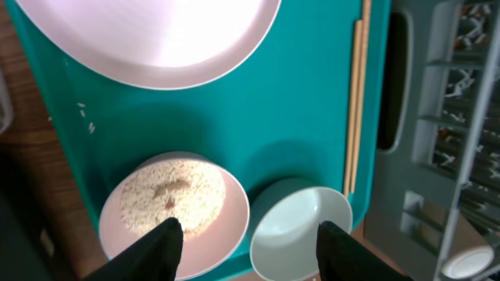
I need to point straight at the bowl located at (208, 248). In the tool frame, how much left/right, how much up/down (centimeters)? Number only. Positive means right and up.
[-3.9, -12.7]
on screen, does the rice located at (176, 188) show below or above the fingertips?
Above.
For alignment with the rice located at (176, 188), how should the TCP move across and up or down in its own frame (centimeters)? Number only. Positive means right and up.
[-6.7, -6.8]
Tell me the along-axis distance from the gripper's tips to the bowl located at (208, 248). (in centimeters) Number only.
10.2
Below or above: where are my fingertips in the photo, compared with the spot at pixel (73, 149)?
Below.
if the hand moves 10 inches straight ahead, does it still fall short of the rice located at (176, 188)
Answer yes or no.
No.
